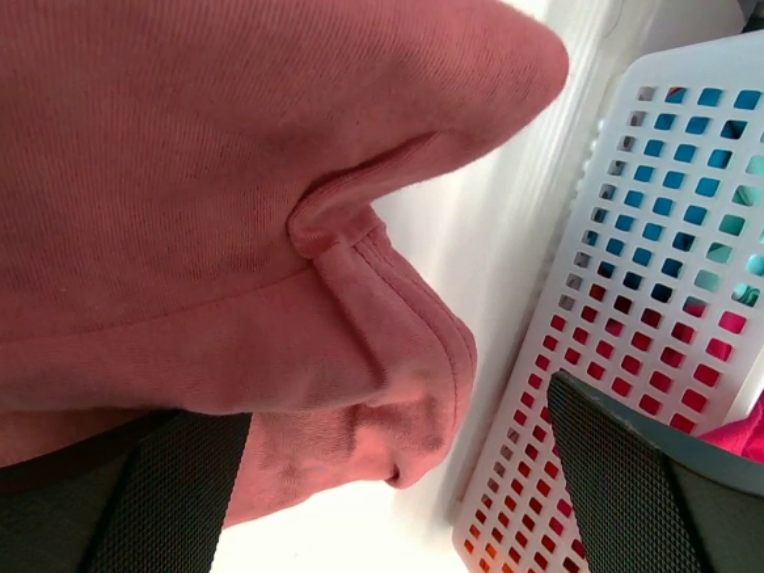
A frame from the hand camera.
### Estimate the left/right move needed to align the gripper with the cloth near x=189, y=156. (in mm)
37 to the left

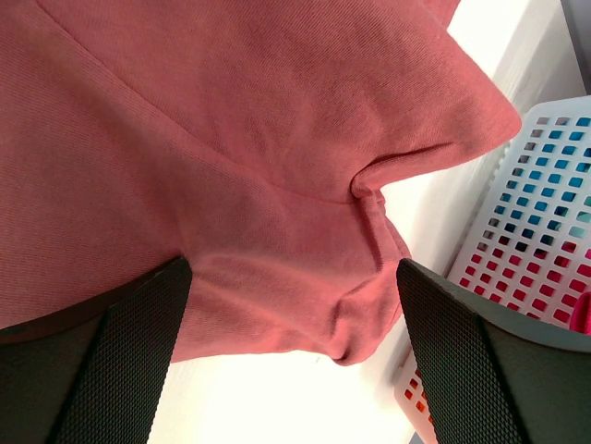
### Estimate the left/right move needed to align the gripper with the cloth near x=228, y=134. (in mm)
22 to the left

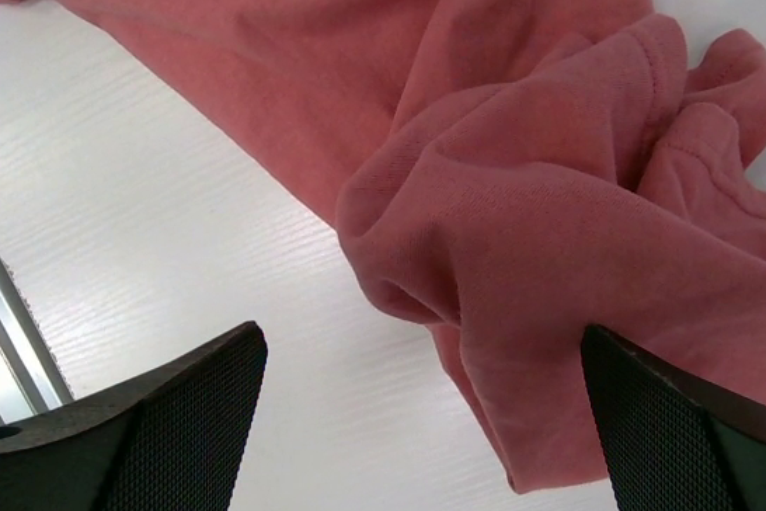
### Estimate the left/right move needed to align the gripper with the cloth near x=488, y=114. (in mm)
18 to the right

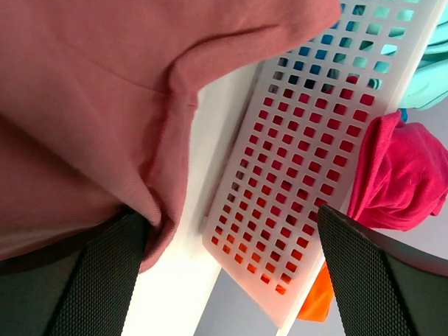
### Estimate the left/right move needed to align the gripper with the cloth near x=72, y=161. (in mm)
53 to the left

